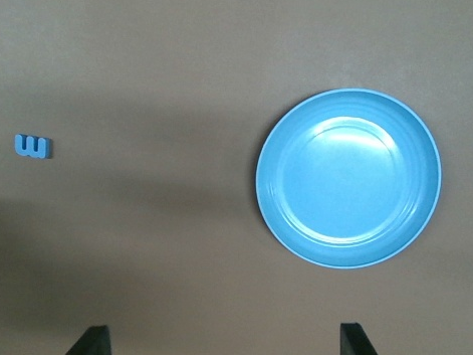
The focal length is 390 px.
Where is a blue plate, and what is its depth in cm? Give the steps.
Location: (348, 170)
Edge pixels: (256, 178), (440, 178)
Apparent size = 440 - 256 = 184 px
True size: about 19.6 cm
Depth = focal length * true size / apparent size = 390 * 19.6 / 184 = 41.5 cm
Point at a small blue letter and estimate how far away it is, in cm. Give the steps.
Location: (32, 146)
Edge pixels: (15, 144), (51, 149)
Apparent size = sqrt((51 - 15)^2 + (149 - 144)^2) = 36 px
True size: about 4.1 cm
Depth = focal length * true size / apparent size = 390 * 4.1 / 36 = 44.4 cm
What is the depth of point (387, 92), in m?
0.419
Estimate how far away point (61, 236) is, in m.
0.472
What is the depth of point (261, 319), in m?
0.484
